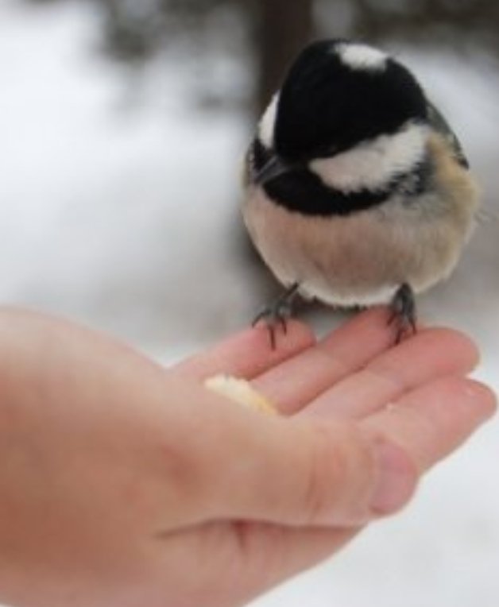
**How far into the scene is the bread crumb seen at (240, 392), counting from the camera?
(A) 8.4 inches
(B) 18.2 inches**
B

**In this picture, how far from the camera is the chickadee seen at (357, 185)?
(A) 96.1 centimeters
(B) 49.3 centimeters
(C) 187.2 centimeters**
B

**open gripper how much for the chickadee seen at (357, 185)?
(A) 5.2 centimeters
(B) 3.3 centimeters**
A

